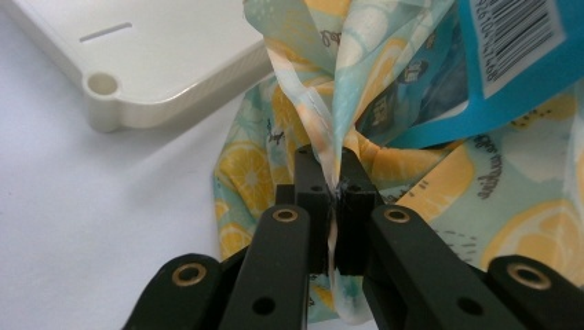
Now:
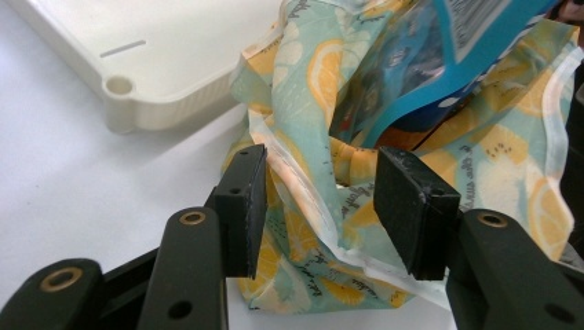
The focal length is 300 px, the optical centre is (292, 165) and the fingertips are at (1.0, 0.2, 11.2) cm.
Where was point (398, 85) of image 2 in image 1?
[414, 110]
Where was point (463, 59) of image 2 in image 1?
[493, 95]
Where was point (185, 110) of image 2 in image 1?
[176, 108]
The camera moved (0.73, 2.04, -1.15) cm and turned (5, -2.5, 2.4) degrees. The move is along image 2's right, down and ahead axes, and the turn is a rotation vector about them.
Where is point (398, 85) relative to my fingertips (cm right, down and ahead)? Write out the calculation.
In image 1: (414, 110)
Lens distortion: small
Corrected for the turn = (414, 110) rotated by (-5, 2.5, -2.4) degrees = (426, 131)
Disparity in y = 131 − 85 = 46 px
Pixels from centre = 131 − 165 = -34 px
Depth = (focal length × move down − pixels from centre × move ahead) ÷ disparity = (300 × 2.04 − (-34) × (-1.15)) ÷ 46 = (612 − 39.1) ÷ 46 = 572.9 ÷ 46 = 12.5 cm
Right of the camera = (x − centre x) × depth ÷ focal length = (398 − 292) × 12.5 ÷ 300 = 4.4 cm
Down from the camera = (y − centre y) × depth ÷ focal length = (85 − 165) × 12.5 ÷ 300 = -3.3 cm
From the fingertips = (right, down, depth) − fingertips = (4.4, -3.3, 12.5) − (1.0, 0.2, 11.2) = (3.4, -3.5, 1.3) cm
Between the fingers? no
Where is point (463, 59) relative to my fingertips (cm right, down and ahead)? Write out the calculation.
In image 1: (493, 95)
Lens distortion: small
Corrected for the turn = (493, 95) rotated by (-5, 2.5, -2.4) degrees = (506, 112)
Disparity in y = 112 − 59 = 53 px
Pixels from centre = 112 − 165 = -53 px
Depth = (focal length × move down − pixels from centre × move ahead) ÷ disparity = (300 × 2.04 − (-53) × (-1.15)) ÷ 53 = (612 − 60.95) ÷ 53 = 551.05 ÷ 53 = 10.4 cm
Right of the camera = (x − centre x) × depth ÷ focal length = (463 − 292) × 10.4 ÷ 300 = 5.9 cm
Down from the camera = (y − centre y) × depth ÷ focal length = (59 − 165) × 10.4 ÷ 300 = -3.7 cm
From the fingertips = (right, down, depth) − fingertips = (5.9, -3.7, 10.4) − (1.0, 0.2, 11.2) = (4.9, -3.9, -0.8) cm
Between the fingers? no
